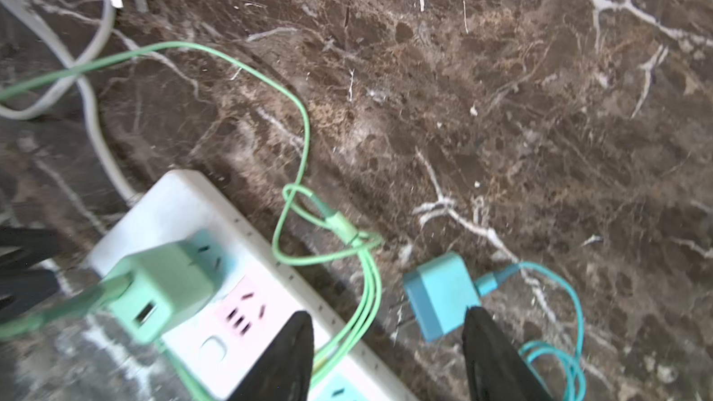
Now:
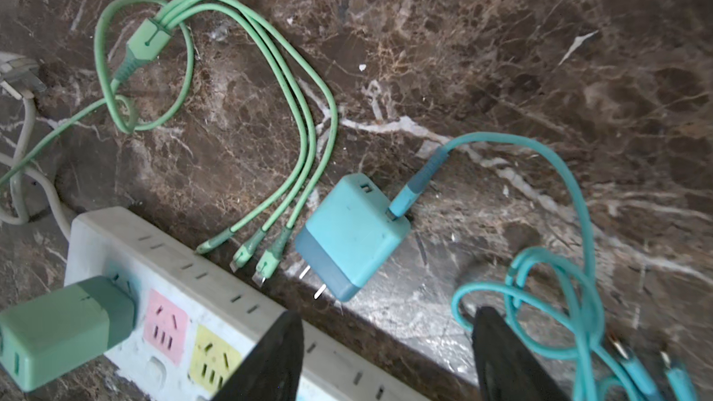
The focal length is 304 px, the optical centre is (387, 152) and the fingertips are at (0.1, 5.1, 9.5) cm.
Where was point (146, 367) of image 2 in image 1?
[203, 343]
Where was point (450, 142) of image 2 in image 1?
[520, 262]
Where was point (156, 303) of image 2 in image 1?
[247, 288]
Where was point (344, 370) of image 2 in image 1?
[399, 389]
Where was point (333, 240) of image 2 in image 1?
[439, 297]
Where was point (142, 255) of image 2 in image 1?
[246, 240]
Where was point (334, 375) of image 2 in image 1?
[395, 392]
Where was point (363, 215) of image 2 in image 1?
[465, 287]
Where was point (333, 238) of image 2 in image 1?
[439, 296]
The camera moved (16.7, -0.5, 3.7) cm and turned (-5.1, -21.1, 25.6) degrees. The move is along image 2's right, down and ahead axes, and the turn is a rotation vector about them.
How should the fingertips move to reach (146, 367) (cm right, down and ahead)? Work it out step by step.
Same point in image 1: (203, 343)
Lens distortion: small
Without the rotation = (203, 343) rotated by (5.1, 21.1, -25.6) degrees = (412, 322)
Parallax in x = 412 - 146 = 266 px
Pixels from centre = 412 - 387 = 25 px
Depth = (focal length * move right - pixels from centre * move ahead) / parallax = (304 * 16.7 - 25 * 3.7) / 266 = (5076.8 - 92.5) / 266 = 4984.3 / 266 = 18.7 cm
Right of the camera ≈ -14.9 cm
Down from the camera ≈ 12.4 cm
Offset = (right, down, depth) - fingertips = (-14.9, 12.4, 18.7) - (0.1, 5.1, 9.5) = (-15.0, 7.3, 9.2) cm
Would the fingertips close on that exact spot? no
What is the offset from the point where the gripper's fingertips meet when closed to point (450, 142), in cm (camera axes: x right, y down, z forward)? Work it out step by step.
Same point in image 1: (520, 262)
Lens distortion: small
Without the rotation = (520, 262) rotated by (5.1, 21.1, -25.6) degrees = (723, 146)
Parallax in x = 723 - 450 = 273 px
Pixels from centre = 723 - 387 = 336 px
Depth = (focal length * move right - pixels from centre * move ahead) / parallax = (304 * 16.7 - 336 * 3.7) / 273 = (5076.8 - 1243.2) / 273 = 3833.6 / 273 = 14.0 cm
Right of the camera = (x - centre x) * depth / focal length = (450 - 387) * 14.0 / 304 = 2.9 cm
Down from the camera = (y - centre y) * depth / focal length = (142 - 152) * 14.0 / 304 = -0.5 cm
Offset = (right, down, depth) - fingertips = (2.9, -0.5, 14.0) - (0.1, 5.1, 9.5) = (2.8, -5.6, 4.5) cm
Would the fingertips close on that exact spot? no
